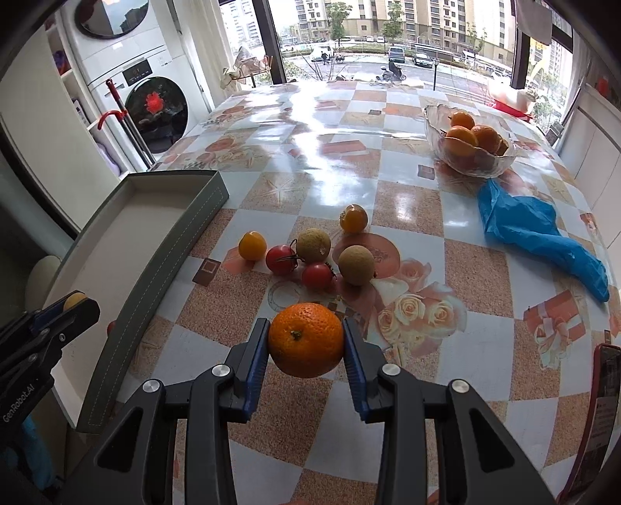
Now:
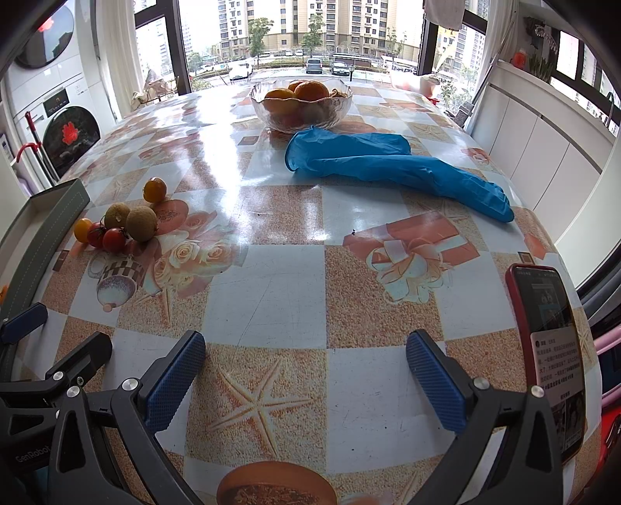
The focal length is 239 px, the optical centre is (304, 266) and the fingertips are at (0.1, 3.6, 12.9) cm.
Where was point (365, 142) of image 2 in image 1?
[531, 211]
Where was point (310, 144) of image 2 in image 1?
[501, 209]
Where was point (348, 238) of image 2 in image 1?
[526, 313]
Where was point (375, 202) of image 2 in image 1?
[538, 277]
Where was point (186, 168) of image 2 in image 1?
[372, 192]
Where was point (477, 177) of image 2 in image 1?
[594, 259]
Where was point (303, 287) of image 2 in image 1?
[502, 355]
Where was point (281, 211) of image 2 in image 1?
[483, 278]
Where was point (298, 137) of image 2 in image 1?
[493, 202]
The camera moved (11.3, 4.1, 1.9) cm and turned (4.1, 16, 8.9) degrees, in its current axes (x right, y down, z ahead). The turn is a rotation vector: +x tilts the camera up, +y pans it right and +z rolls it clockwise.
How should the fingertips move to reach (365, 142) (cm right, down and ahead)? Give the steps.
Match in image 1: (531, 211)
Lens distortion: too large to triangulate
Depth by eye ≈ 19.5 cm
Right of the camera ≈ 5.7 cm
Down from the camera ≈ -11.4 cm
Offset = (right, down, depth) − fingertips = (5.7, -11.4, 19.5) − (0.1, 3.6, 12.9) = (5.6, -15.0, 6.6) cm
Is that point where the fingertips would close? no
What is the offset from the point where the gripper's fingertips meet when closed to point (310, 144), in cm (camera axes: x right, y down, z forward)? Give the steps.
Match in image 1: (501, 209)
Lens distortion: too large to triangulate
Depth by eye ≈ 18.1 cm
Right of the camera ≈ 0.5 cm
Down from the camera ≈ -10.1 cm
Offset = (right, down, depth) − fingertips = (0.5, -10.1, 18.1) − (0.1, 3.6, 12.9) = (0.4, -13.7, 5.2) cm
Is that point where the fingertips would close? no
